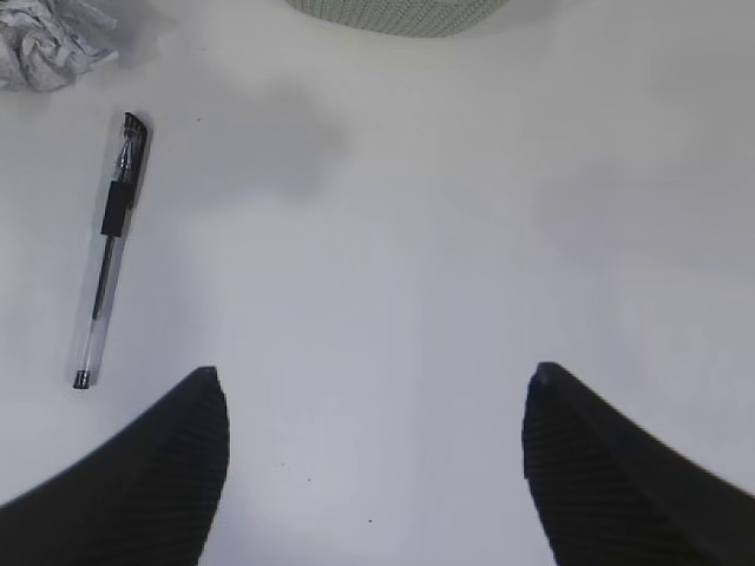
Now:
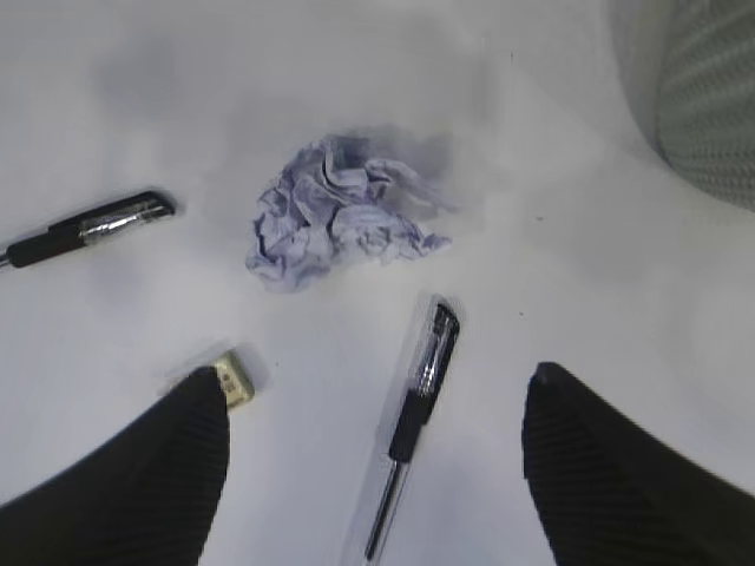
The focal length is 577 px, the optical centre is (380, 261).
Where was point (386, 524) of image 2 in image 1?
[110, 294]
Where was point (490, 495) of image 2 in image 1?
[194, 261]
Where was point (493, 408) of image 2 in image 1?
[186, 193]
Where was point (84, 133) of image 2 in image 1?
out of view
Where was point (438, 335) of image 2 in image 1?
[130, 137]
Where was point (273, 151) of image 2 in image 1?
out of view
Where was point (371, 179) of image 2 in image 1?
out of view
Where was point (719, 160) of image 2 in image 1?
out of view
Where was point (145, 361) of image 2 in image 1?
out of view
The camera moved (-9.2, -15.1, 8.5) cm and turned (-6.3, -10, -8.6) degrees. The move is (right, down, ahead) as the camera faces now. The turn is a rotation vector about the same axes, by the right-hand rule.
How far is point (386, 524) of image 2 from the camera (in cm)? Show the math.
Match in image 1: (110, 294)
Lens distortion: small
With the camera's turn undone = (110, 294) rotated by (6.3, 10, 8.6) degrees = (227, 199)
Parallax in y = 199 - 524 = -325 px
Pixels from centre = 199 - 261 = -62 px
Depth = (focal length * move down - pixels from centre * move ahead) / parallax = (577 * (-15.1) - (-62) * 8.5) / (-325) = (-8712.7 - (-527)) / (-325) = -8185.7 / (-325) = 25.2 cm
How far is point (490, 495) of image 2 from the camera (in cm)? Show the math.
Match in image 1: (194, 261)
Lens distortion: small
With the camera's turn undone = (194, 261) rotated by (6.3, 10, 8.6) degrees = (306, 179)
Parallax in y = 179 - 495 = -316 px
Pixels from centre = 179 - 261 = -82 px
Depth = (focal length * move down - pixels from centre * move ahead) / parallax = (577 * (-15.1) - (-82) * 8.5) / (-316) = (-8712.7 - (-697)) / (-316) = -8015.7 / (-316) = 25.4 cm
